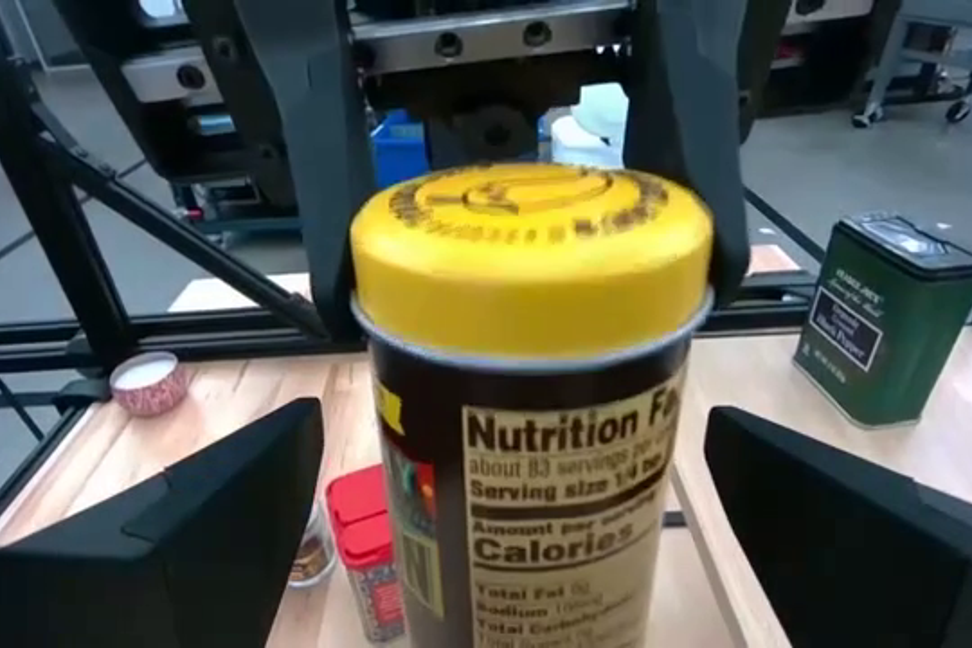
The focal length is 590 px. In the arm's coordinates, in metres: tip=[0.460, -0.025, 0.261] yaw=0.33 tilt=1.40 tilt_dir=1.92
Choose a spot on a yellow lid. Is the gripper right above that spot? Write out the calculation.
Yellow lid: pixel (526, 260)
Going straight down, the gripper lands at: (520, 428)
Gap right in the image ≈ 0.000 m
Gap up in the image ≈ -0.028 m, after correcting for the viewing angle (in raw pixels, the point is above the landing spot)
Image right, in the arm's axes = (cos(yaw), sin(yaw)) = (cos(0.33), sin(0.33)) = (0.946, 0.324)
Image up, in the arm's axes = (-sin(yaw), cos(yaw)) = (-0.324, 0.946)
Move = gap right · image right + gap up · image up = 0.000 · (0.946, 0.324) + (-0.028) · (-0.324, 0.946) = (0.009, -0.026) m
New position = tip + move = (0.460, -0.025) + (0.009, -0.026) = (0.469, -0.051) m
Distance to move = √(0.009² + (-0.026)²) = 0.028 m
Lined up (within 0.02 m)? 0.028 ≥ 0.02, so no
